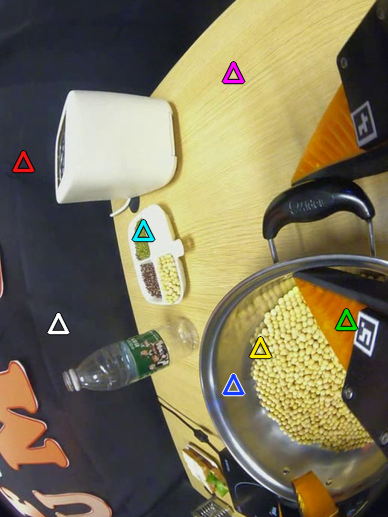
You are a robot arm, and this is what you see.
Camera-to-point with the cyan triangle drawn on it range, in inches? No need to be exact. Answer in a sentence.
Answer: The scene depth at the point with the cyan triangle drawn on it is 15 inches.
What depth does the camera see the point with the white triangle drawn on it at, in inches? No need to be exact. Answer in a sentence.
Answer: The range from the camera to the point with the white triangle drawn on it is 20 inches.
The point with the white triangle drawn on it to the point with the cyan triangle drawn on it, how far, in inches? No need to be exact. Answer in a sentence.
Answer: A straight line from the point with the white triangle drawn on it to the point with the cyan triangle drawn on it would be 15 inches long.
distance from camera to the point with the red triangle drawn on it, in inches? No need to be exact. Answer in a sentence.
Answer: The estimated depth of the point with the red triangle drawn on it from the camera is 17 inches.
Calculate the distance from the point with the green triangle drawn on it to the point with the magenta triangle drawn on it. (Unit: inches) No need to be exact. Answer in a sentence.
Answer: The 3D distance between the point with the green triangle drawn on it and the point with the magenta triangle drawn on it comes to 9 inches.
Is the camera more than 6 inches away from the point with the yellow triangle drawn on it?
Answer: Yes.
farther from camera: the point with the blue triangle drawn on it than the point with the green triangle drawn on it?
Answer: Yes.
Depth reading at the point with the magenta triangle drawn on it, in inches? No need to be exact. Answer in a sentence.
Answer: The camera sees the point with the magenta triangle drawn on it at a depth of 7 inches.
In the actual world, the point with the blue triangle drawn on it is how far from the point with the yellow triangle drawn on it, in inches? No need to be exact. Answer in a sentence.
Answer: Taking depth into account, the point with the blue triangle drawn on it and the point with the yellow triangle drawn on it are 2 inches apart.
